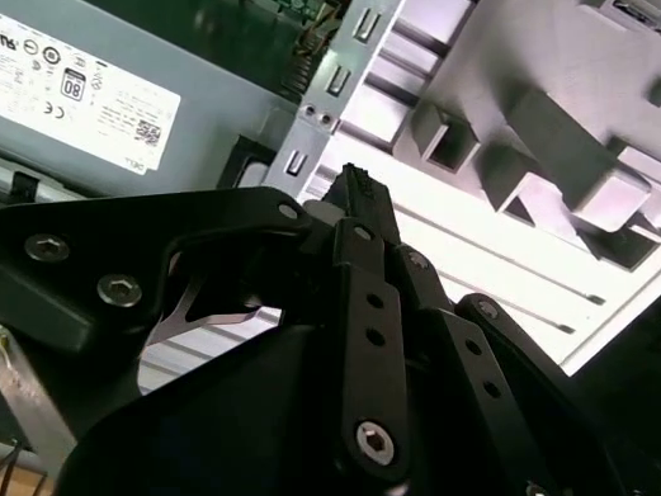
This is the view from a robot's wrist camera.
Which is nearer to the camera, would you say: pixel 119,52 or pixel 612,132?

Pixel 119,52

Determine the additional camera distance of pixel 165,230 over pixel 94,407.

0.022 metres

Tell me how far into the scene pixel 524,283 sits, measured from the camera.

0.447 metres

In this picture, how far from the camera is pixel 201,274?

0.106 metres

